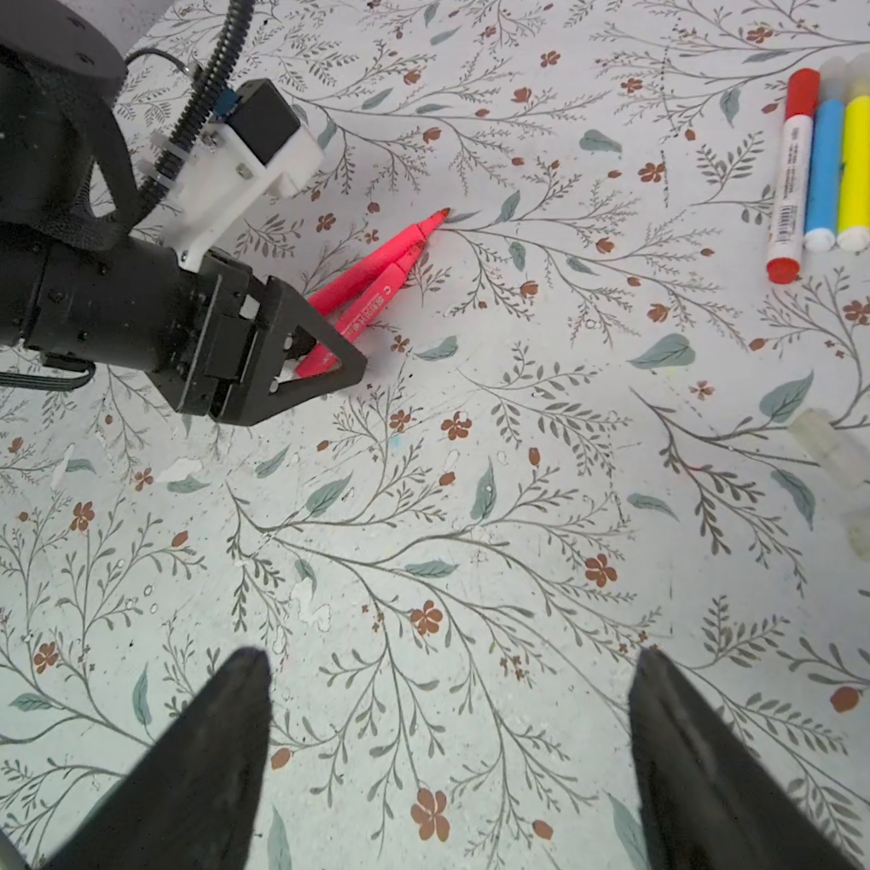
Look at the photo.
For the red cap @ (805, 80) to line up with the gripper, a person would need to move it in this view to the left.
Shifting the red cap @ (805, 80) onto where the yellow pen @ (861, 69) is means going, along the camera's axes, 30mm to the right, 3mm up and 6mm back.
